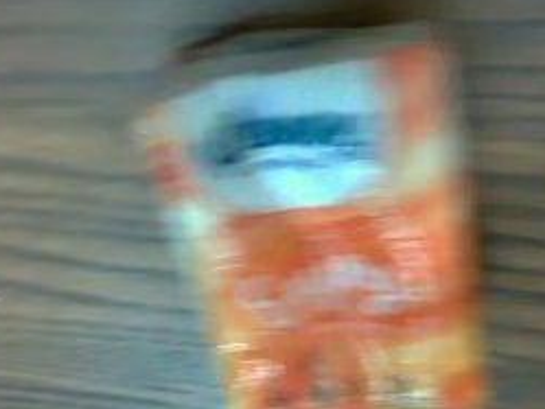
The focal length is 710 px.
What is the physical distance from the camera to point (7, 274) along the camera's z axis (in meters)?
0.166

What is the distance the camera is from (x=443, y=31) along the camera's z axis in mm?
136

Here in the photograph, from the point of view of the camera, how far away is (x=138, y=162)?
0.152 m

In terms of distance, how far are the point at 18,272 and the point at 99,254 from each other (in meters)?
0.021

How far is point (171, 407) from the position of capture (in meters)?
0.178

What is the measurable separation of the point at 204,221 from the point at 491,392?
9.0 centimetres

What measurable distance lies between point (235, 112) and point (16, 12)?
0.060 meters

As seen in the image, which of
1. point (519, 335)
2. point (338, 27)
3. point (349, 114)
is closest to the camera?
point (349, 114)

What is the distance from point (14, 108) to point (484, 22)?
0.096 metres

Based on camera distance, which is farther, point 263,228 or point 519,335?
point 519,335

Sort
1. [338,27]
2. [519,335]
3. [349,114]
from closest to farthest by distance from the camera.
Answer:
[349,114], [338,27], [519,335]

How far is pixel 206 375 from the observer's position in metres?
0.173

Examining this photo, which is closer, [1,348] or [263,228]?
[263,228]

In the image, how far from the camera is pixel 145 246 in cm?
16.0

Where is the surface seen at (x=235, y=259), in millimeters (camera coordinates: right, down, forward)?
(-6, 9, 120)

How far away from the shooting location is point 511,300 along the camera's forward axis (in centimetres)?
15.7

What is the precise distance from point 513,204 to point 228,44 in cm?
6.7

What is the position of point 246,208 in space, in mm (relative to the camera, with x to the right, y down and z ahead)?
(-4, 1, 116)

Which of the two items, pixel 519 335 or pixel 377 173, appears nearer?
pixel 377 173

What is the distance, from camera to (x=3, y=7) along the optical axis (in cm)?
14.2

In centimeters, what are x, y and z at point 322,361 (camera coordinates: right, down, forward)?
(0.9, 2.8, 12.7)

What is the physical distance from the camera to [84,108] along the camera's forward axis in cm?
14.8

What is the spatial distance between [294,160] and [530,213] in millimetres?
63
